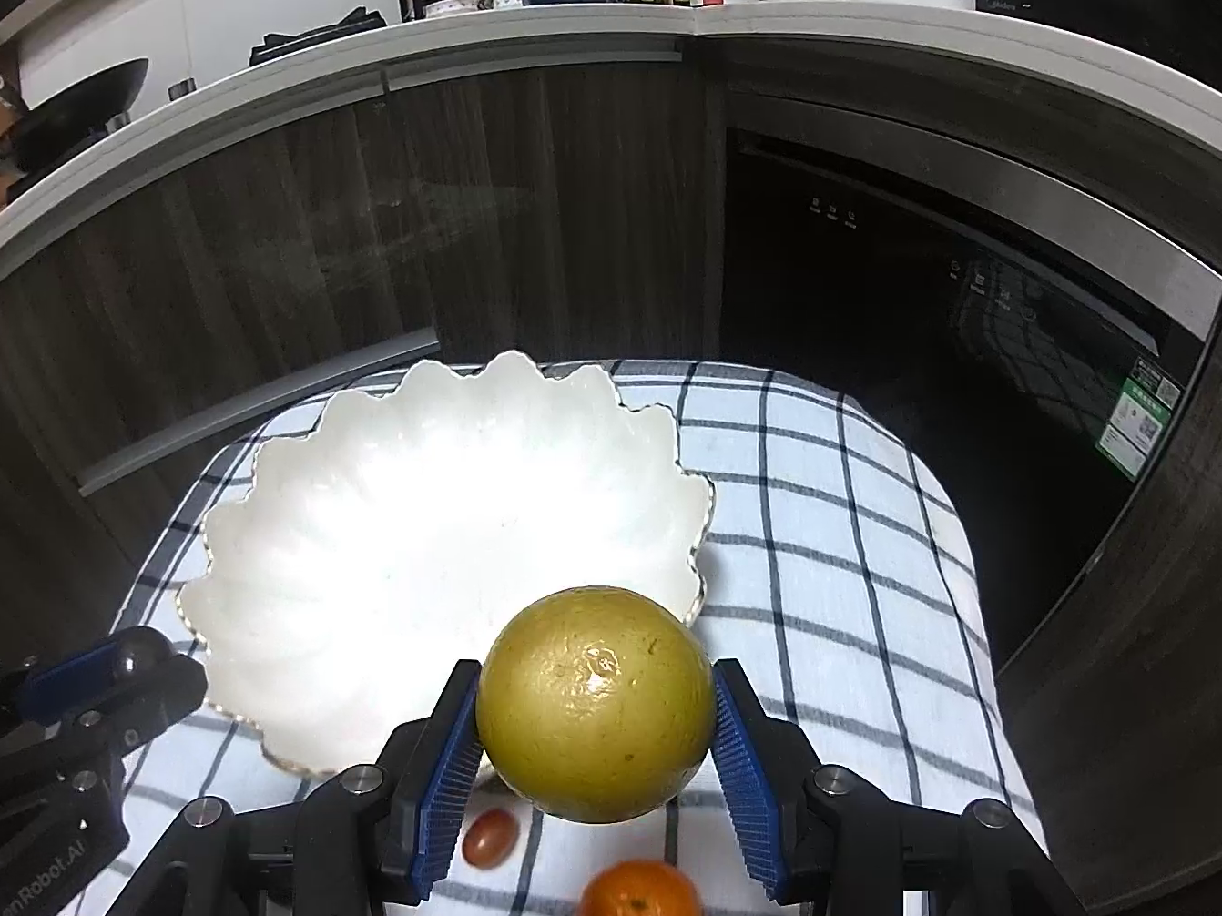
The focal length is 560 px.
**Would you say the yellow-green citrus is wider than 3 cm?**
Yes.

**Tell me how far into the scene the yellow-green citrus sits, measured from the camera.**
8.6 cm.

